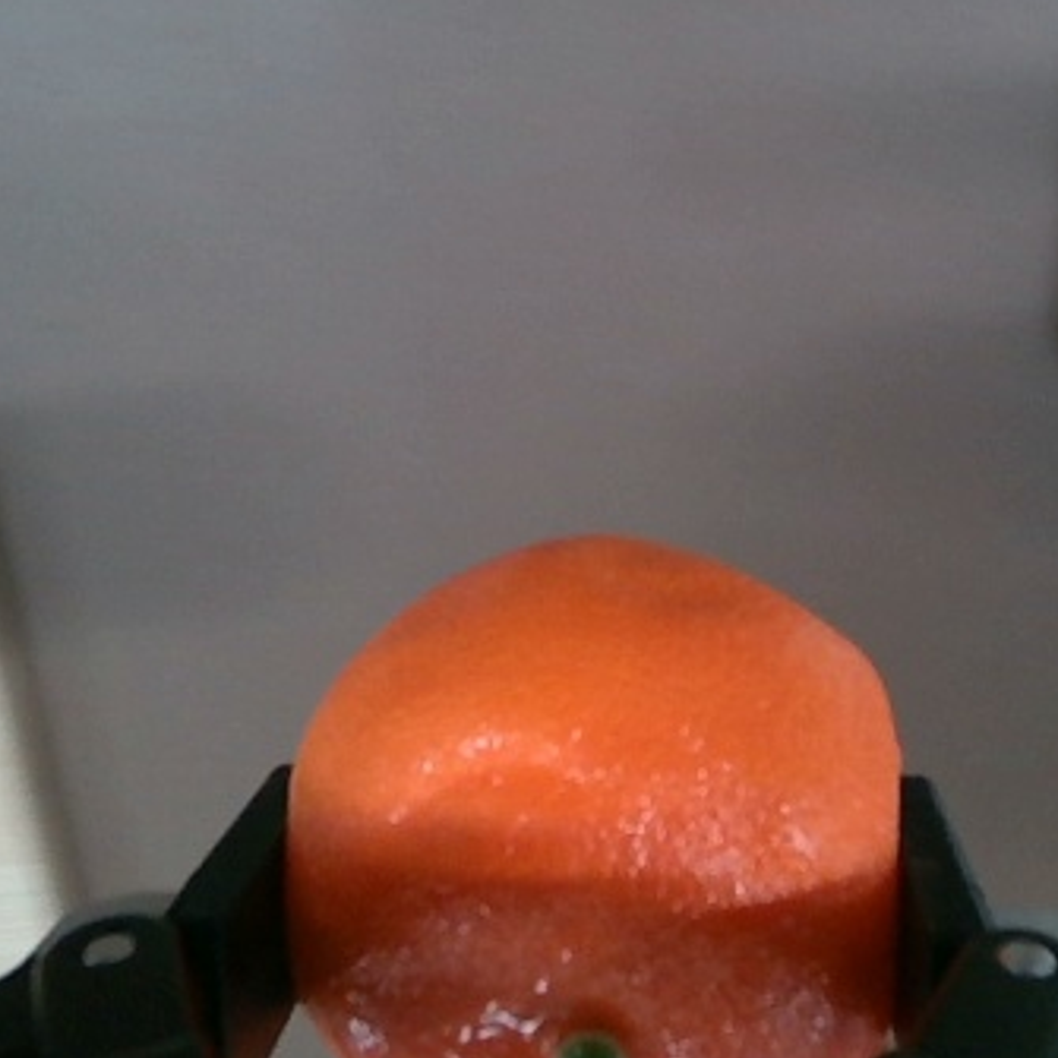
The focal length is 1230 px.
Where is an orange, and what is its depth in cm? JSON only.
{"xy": [595, 791], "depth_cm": 12.2}
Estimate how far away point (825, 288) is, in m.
0.379
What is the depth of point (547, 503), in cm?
39.2
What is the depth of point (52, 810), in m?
0.410
